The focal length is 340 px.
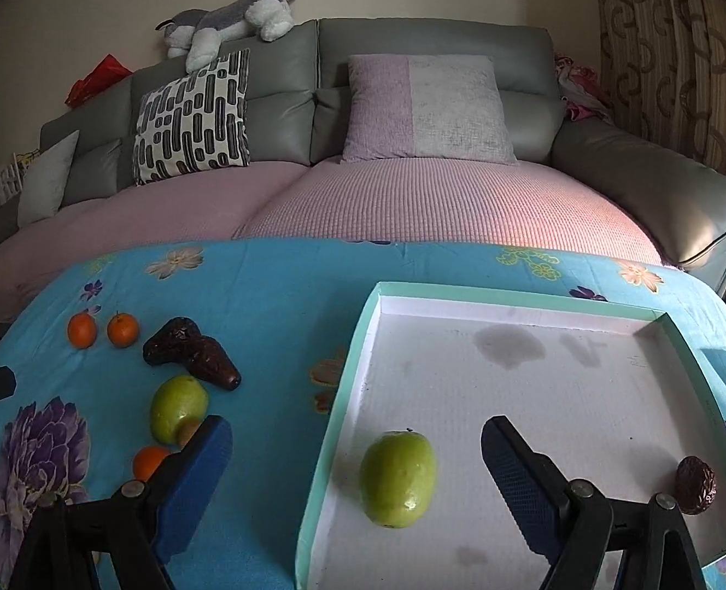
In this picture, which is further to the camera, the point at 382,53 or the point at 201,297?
the point at 382,53

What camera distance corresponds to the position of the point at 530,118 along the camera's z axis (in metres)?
0.778

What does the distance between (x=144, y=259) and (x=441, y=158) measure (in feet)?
2.003

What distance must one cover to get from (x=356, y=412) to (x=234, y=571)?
125 millimetres

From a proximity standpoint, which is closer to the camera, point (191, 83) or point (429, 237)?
point (429, 237)

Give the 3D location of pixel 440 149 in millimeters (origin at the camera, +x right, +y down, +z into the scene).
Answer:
(171, -323, 678)

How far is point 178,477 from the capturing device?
0.068 m

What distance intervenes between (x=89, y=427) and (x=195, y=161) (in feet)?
2.546

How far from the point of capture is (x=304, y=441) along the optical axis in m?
0.190

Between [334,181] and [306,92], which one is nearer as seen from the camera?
[334,181]

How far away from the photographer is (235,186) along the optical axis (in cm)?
67.4

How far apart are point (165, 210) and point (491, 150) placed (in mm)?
706

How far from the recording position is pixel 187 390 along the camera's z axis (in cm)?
19.2

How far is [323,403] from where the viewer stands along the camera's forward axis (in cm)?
21.5

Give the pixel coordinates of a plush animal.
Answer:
(230,20)

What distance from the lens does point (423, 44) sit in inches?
30.34

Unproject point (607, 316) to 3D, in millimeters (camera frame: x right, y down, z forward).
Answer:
(219, 13, 243)

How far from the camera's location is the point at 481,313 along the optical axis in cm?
26.7
